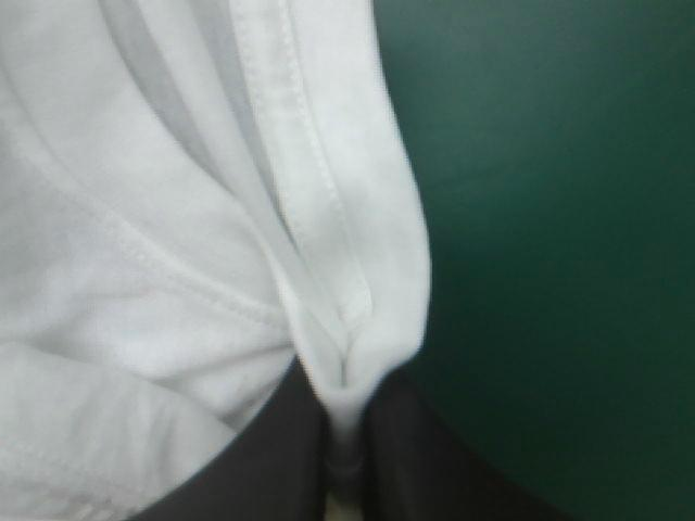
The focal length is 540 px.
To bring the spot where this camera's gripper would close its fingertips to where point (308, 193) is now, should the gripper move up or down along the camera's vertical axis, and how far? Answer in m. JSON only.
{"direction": "up", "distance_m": 0.039}

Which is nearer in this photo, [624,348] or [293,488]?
[293,488]

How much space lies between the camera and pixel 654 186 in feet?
0.34

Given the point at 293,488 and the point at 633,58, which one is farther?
the point at 633,58

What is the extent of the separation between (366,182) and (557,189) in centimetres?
3.7

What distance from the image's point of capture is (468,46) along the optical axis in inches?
3.81

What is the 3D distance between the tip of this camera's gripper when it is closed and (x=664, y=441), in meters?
0.07

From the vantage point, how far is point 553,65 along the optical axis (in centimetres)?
9.8

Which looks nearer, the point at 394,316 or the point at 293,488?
the point at 293,488

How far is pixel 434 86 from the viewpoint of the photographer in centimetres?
9.9

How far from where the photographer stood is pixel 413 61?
3.84 inches

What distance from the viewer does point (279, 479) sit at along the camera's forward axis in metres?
0.07

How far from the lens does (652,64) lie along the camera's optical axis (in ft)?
0.32

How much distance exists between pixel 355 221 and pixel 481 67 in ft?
0.12

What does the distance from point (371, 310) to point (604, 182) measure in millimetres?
51

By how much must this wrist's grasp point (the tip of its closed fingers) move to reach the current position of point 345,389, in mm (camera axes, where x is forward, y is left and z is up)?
(-27, 1, 5)

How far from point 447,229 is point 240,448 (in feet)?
0.18

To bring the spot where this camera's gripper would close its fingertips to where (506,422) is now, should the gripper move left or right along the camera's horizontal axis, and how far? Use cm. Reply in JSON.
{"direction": "right", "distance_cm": 3.4}

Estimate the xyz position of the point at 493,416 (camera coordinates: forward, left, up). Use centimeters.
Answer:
(11.9, -3.3, -4.0)

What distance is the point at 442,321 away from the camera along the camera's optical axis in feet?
0.37

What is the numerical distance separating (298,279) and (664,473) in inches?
3.75

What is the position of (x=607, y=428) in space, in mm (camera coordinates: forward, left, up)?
(120, -58, -43)

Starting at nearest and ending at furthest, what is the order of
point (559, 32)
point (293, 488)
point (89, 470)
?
point (293, 488) < point (559, 32) < point (89, 470)

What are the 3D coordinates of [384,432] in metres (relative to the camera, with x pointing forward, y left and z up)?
(0.079, -0.006, -0.029)

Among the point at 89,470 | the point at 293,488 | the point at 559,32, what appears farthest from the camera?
the point at 89,470

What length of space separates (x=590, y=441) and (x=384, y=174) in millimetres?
77

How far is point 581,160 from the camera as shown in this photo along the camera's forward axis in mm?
103
